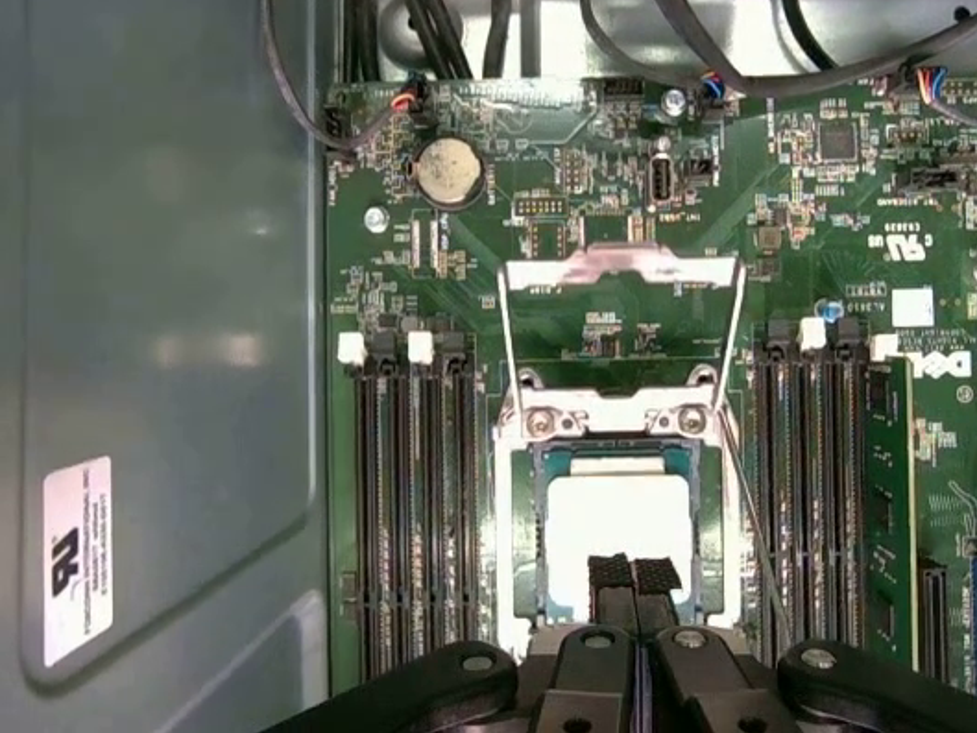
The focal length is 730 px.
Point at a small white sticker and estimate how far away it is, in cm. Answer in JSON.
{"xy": [78, 519], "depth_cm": 12.0}
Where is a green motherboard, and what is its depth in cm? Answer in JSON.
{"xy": [883, 246], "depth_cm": 23.0}
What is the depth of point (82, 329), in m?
0.121
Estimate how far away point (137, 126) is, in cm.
13.7
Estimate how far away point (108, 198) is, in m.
0.128
